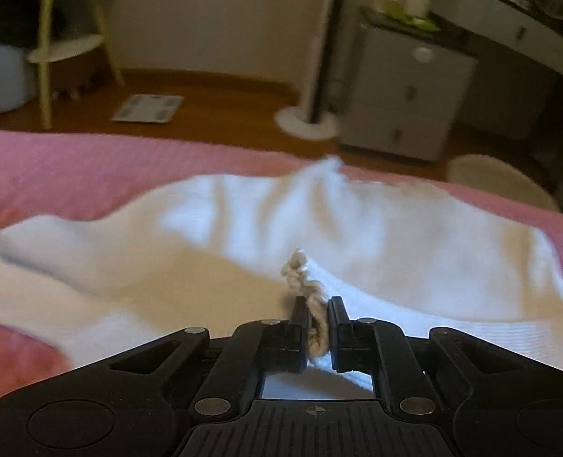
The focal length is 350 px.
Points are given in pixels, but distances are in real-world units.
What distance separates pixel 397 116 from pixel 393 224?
995 millimetres

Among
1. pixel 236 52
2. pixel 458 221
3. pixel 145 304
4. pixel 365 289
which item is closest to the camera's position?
pixel 145 304

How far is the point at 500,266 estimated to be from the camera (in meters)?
0.282

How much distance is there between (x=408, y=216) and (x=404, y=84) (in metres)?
0.943

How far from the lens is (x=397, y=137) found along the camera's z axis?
1230 mm

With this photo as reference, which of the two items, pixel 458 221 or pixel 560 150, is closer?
pixel 458 221

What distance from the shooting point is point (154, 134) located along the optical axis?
1.258m

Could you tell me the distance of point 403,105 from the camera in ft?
3.698

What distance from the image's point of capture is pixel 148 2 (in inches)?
51.00

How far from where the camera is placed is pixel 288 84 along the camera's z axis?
5.192 ft

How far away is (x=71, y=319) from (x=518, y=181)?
1.750m

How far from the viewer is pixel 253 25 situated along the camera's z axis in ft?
4.549

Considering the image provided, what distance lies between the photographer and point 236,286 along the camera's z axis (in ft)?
0.788

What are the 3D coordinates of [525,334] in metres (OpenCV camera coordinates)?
(0.206, 0.093, 0.235)

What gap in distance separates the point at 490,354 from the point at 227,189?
0.839 ft

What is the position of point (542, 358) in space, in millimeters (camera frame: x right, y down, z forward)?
(219, 113, 220)

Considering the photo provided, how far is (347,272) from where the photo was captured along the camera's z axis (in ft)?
0.878

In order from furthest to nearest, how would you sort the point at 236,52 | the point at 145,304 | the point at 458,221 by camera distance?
the point at 236,52
the point at 458,221
the point at 145,304

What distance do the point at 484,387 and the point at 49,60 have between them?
5.484 feet

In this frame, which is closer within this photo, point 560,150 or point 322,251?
point 322,251

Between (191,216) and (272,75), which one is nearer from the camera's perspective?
(191,216)

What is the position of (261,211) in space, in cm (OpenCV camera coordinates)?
(-1.7, -1.4, 29.6)

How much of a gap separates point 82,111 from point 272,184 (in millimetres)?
1459
